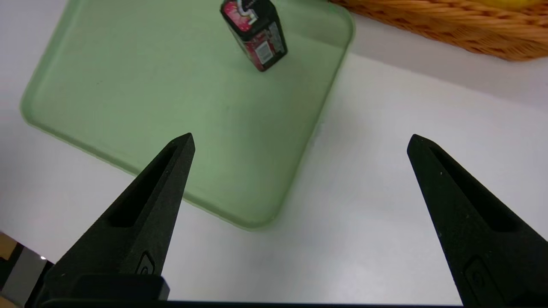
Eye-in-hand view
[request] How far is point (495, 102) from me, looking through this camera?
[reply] About 28.1 cm
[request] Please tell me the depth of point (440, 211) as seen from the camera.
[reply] About 9.4 cm
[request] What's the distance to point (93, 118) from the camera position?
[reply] About 35.6 cm
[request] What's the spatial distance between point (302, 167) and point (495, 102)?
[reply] About 20.7 cm
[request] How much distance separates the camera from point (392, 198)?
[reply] About 28.4 cm
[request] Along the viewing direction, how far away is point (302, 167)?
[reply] About 30.3 cm
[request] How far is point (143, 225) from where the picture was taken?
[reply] About 7.3 cm
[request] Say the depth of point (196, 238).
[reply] About 31.2 cm
